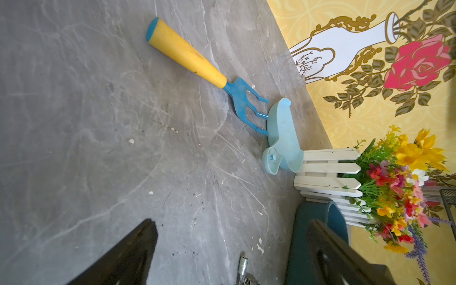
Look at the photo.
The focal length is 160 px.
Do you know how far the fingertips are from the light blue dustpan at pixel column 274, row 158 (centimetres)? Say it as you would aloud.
seventeen centimetres

